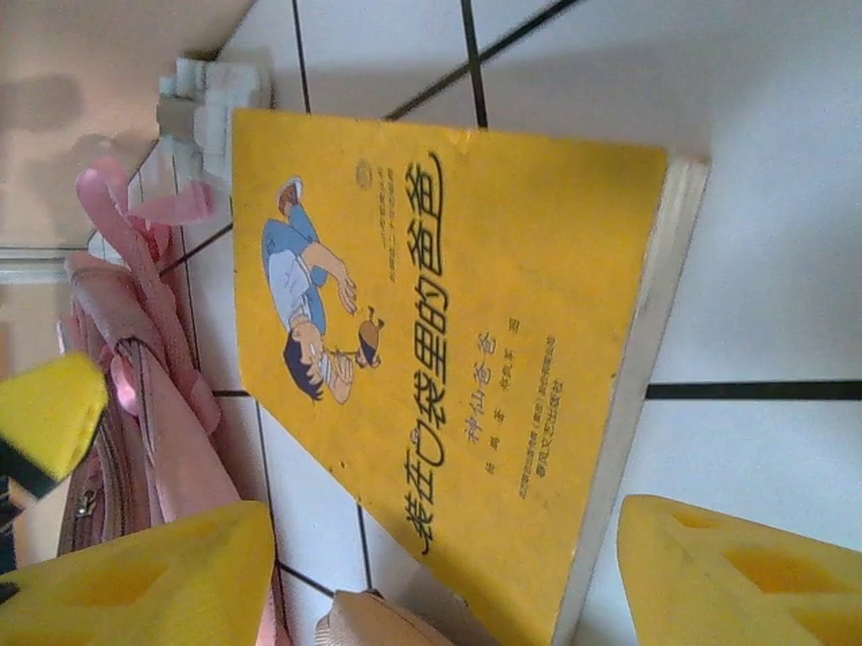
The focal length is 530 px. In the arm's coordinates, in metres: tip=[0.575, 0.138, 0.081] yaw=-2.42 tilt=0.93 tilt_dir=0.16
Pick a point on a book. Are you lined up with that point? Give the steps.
Book: pixel (455, 292)
Going straight down, the gripper lands at: (598, 468)
Error right in the image ≈ -0.043 m
Error up in the image ≈ 0.043 m
Image right, in the arm's axes = (cos(yaw), sin(yaw)) = (cos(-2.42), sin(-2.42)) = (-0.751, -0.661)
Image up, in the arm's axes = (-sin(yaw), cos(yaw)) = (0.661, -0.751)
Move = error right × image right + error up × image up = -0.043 × (-0.751, -0.661) + 0.043 × (0.661, -0.751) = (0.061, -0.004) m
New position = tip + move = (0.575, 0.138) + (0.061, -0.004) = (0.636, 0.134) m
Distance to move = √(0.061² + (-0.004)²) = 0.061 m
Lined up (within 0.02 m)? 0.061 ≥ 0.02, so no
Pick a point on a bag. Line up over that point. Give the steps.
Bag: pixel (154, 471)
Going straight down, the gripper lands at: (598, 468)
Error right in the image ≈ -0.260 m
Error up in the image ≈ -0.047 m
Image right, in the arm's axes = (cos(yaw), sin(yaw)) = (cos(-2.42), sin(-2.42)) = (-0.751, -0.661)
Image up, in the arm's axes = (-sin(yaw), cos(yaw)) = (0.661, -0.751)
Move = error right × image right + error up × image up = -0.260 × (-0.751, -0.661) + (-0.047) × (0.661, -0.751) = (0.164, 0.207) m
New position = tip + move = (0.575, 0.138) + (0.164, 0.207) = (0.739, 0.345) m
Distance to move = √(0.164² + 0.207²) = 0.264 m
Lined up before the move (within 0.02 m)? 0.264 ≥ 0.02, so no
